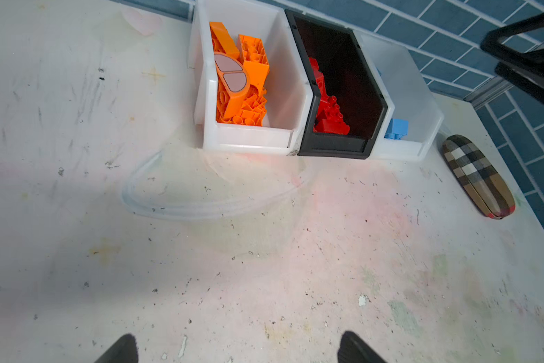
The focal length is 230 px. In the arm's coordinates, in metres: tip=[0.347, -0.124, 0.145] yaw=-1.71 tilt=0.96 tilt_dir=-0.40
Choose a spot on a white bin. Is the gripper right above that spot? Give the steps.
White bin: pixel (248, 17)
Spot straight below the gripper: (186, 330)
Offset right in the picture ~ 0.039 m
Offset up in the picture ~ 0.342 m
Picture right, in the arm's axes = (cos(yaw), sin(yaw)) = (cos(-1.71), sin(-1.71)) = (-0.139, -0.990)
Picture up, in the arm's axes = (-sin(yaw), cos(yaw)) = (0.990, -0.139)
Move = offset right * picture right + offset up * picture up = 0.039 * (-0.139, -0.990) + 0.342 * (0.990, -0.139) = (0.333, -0.086) m
Goal = tip + move = (0.347, -0.124) + (0.333, -0.086) = (0.680, -0.210) m
Length of the move = sqrt(0.333**2 + (-0.086)**2) = 0.344 m
Lined up (within 0.02 m)? 0.344 >= 0.02, so no
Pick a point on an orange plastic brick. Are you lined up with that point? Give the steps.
Orange plastic brick: pixel (253, 58)
Spot straight below the gripper: (186, 330)
Offset right in the picture ~ 0.047 m
Offset up in the picture ~ 0.282 m
Picture right, in the arm's axes = (cos(yaw), sin(yaw)) = (cos(-1.71), sin(-1.71)) = (-0.139, -0.990)
Picture up, in the arm's axes = (-sin(yaw), cos(yaw)) = (0.990, -0.139)
Move = offset right * picture right + offset up * picture up = 0.047 * (-0.139, -0.990) + 0.282 * (0.990, -0.139) = (0.273, -0.086) m
Goal = tip + move = (0.347, -0.124) + (0.273, -0.086) = (0.620, -0.210) m
Length of the move = sqrt(0.273**2 + (-0.086)**2) = 0.286 m
Lined up (within 0.02 m)? 0.286 >= 0.02, so no
